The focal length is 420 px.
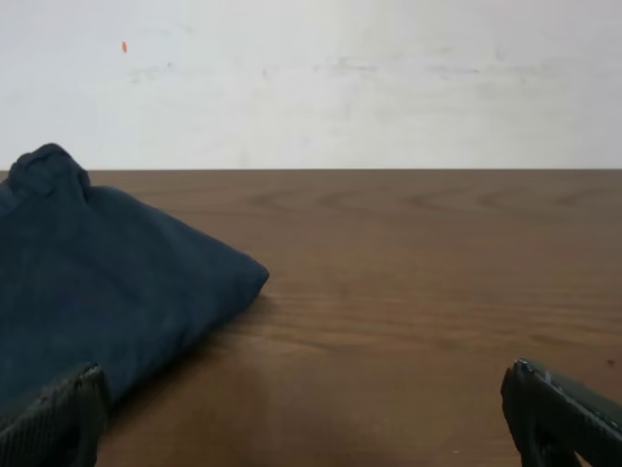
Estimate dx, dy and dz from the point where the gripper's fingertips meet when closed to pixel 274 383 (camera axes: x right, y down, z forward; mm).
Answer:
(-24, 71, 199)

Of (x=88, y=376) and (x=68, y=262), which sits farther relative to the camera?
(x=68, y=262)

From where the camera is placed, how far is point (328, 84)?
0.56 metres

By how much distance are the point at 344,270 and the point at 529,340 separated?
0.17m

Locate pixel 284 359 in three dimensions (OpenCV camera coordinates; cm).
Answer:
(-2.0, 9.4, 31.2)

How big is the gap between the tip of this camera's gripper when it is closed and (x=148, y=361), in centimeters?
17.3

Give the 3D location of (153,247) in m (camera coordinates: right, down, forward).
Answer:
(-0.104, 0.009, 0.277)

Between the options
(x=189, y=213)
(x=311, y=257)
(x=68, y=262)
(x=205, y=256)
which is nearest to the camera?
(x=68, y=262)

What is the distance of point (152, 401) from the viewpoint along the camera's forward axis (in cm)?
28.0

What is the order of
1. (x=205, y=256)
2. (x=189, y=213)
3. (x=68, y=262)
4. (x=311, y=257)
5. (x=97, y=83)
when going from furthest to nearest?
1. (x=97, y=83)
2. (x=189, y=213)
3. (x=311, y=257)
4. (x=205, y=256)
5. (x=68, y=262)

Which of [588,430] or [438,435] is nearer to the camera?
[588,430]

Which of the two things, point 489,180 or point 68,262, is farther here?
point 489,180

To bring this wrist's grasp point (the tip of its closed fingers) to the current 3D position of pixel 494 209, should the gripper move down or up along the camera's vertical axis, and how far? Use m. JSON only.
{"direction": "up", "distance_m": 0.063}

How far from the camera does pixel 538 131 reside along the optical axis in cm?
60.0

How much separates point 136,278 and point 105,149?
0.41 meters

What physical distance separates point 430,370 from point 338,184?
1.034ft

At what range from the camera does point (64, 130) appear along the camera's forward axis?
0.58 m

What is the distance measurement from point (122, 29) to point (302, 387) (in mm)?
487

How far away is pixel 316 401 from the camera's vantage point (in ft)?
0.93

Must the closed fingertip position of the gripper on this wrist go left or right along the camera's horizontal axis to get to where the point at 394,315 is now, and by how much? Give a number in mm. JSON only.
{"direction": "right", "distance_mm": 72}

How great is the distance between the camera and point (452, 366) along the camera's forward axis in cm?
30.9

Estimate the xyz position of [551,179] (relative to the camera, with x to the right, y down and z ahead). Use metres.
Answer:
(0.340, -0.076, 0.595)

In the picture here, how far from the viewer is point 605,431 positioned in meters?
0.07

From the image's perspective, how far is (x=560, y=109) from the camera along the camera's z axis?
0.58 meters

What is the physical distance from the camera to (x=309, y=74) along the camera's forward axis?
552mm

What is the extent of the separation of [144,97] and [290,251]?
1.024 ft

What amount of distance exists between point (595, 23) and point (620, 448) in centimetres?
63.6
